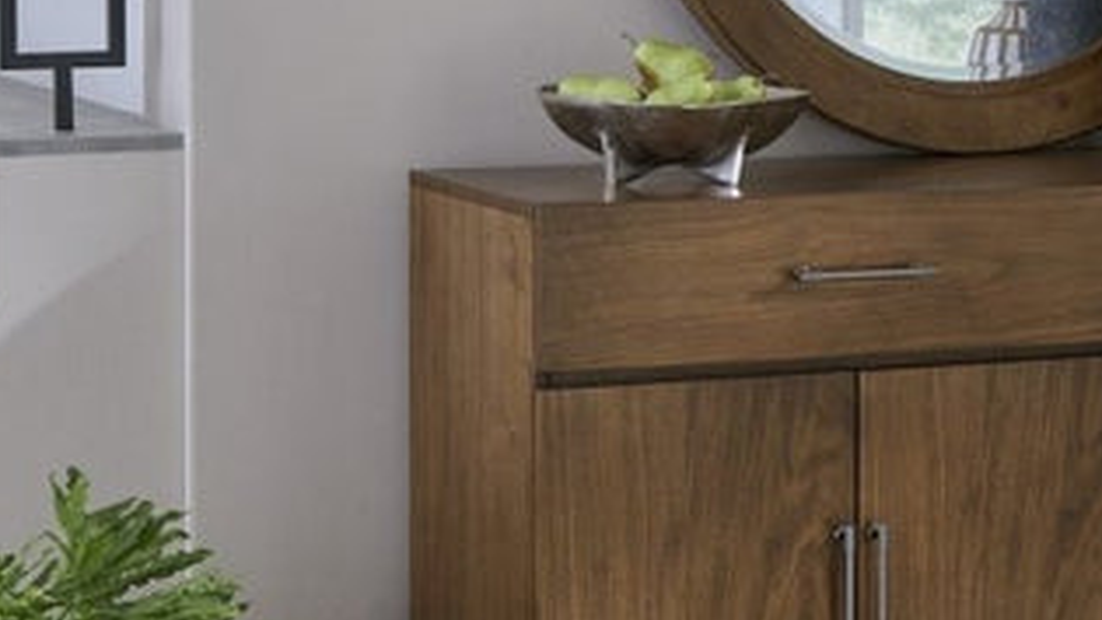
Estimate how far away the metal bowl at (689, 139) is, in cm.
367.6
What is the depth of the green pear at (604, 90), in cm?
369.1
